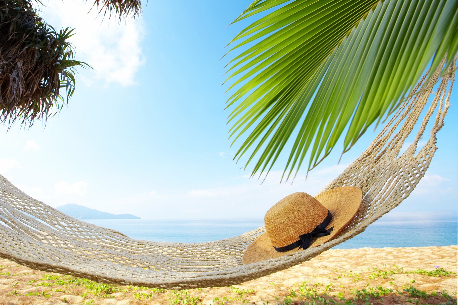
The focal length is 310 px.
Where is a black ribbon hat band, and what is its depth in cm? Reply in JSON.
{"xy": [309, 236], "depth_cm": 83.1}
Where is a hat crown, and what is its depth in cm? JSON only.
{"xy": [293, 218], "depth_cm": 86.9}
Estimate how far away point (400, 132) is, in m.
0.883
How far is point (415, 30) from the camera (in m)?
0.273
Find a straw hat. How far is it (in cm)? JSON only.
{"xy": [304, 222], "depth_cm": 85.8}
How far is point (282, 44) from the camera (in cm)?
35.9
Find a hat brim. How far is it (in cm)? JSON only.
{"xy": [329, 201], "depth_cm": 96.2}
